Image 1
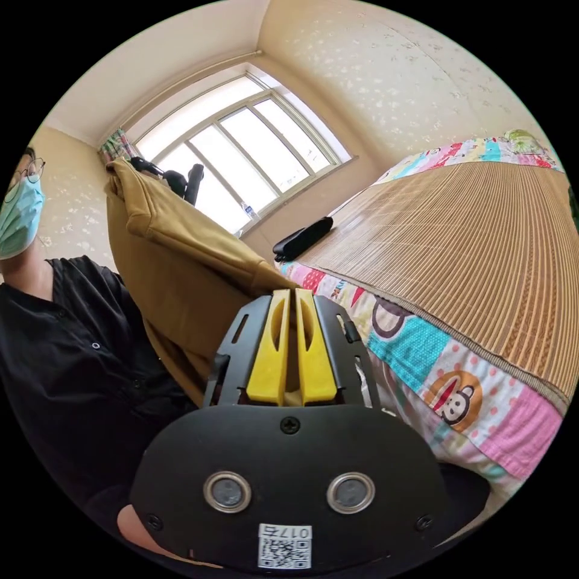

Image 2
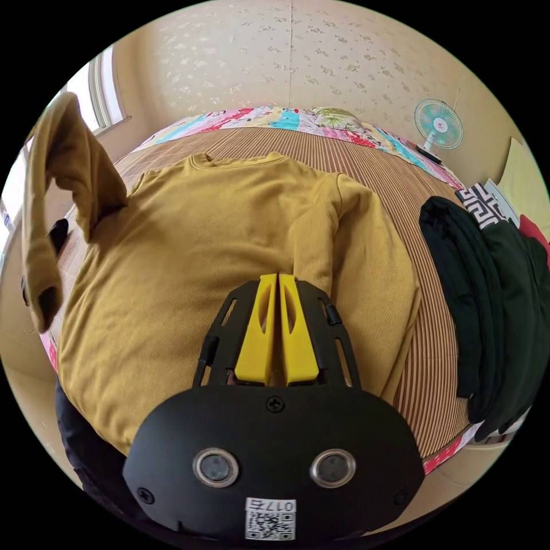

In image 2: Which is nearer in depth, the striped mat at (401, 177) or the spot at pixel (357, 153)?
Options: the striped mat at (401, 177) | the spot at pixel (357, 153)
the striped mat at (401, 177)
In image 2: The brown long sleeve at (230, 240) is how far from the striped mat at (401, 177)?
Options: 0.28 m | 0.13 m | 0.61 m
0.61 m
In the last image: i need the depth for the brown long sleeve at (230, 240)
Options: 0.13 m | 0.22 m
0.22 m
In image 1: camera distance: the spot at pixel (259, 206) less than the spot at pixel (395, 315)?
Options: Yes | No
No
